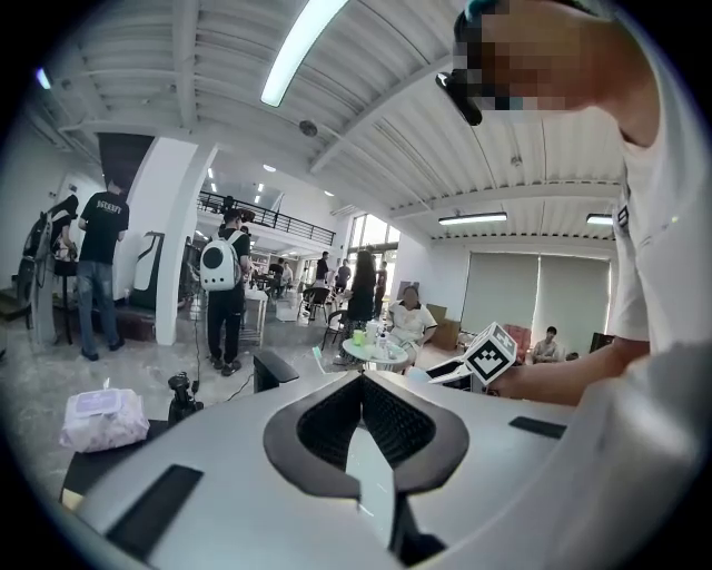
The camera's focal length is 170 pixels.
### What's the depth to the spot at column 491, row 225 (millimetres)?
about 2887 millimetres

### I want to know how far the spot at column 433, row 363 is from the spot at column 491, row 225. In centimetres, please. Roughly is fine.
about 306 centimetres

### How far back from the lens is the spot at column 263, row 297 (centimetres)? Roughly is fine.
about 187 centimetres

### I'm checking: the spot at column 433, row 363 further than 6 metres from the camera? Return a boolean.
false

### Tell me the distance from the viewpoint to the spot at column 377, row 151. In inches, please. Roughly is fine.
about 72 inches

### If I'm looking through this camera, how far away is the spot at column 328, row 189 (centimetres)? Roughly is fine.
about 250 centimetres

